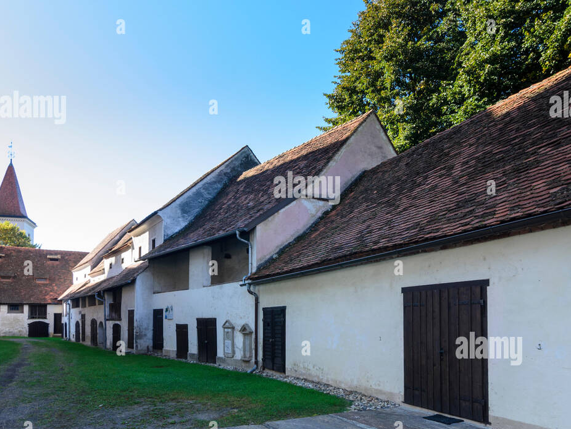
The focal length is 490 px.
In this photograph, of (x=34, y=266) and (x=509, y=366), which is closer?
(x=509, y=366)

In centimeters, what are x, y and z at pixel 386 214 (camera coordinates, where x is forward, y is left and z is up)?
(1216, -253, -1)

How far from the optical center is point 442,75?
23685 millimetres

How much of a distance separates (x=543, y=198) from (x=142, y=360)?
18.0 m

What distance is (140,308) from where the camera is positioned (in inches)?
968

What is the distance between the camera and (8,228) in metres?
64.1

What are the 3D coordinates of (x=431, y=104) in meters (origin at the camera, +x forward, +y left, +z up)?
(22.87, -6.88, 5.17)

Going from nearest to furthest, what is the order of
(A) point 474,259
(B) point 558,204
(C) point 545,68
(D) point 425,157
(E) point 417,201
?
(B) point 558,204 → (A) point 474,259 → (E) point 417,201 → (D) point 425,157 → (C) point 545,68

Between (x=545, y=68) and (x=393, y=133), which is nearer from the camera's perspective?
(x=545, y=68)

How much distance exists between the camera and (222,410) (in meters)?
9.00

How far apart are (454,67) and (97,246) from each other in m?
36.9

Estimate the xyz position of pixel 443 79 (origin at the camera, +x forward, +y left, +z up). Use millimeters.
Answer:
(23774, -7736, 6591)

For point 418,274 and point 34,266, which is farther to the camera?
point 34,266

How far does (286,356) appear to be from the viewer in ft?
46.7

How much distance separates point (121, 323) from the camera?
1087 inches

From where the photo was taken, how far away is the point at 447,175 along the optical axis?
1150 centimetres

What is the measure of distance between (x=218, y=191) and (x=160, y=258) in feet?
14.5

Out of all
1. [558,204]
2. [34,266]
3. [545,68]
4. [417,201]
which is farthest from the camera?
[34,266]

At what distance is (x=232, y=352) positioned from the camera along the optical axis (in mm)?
17013

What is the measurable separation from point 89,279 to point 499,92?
35818 millimetres

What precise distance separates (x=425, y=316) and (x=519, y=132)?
15.4 feet

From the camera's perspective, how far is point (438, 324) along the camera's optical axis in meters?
8.78

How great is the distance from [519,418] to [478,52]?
17058 millimetres
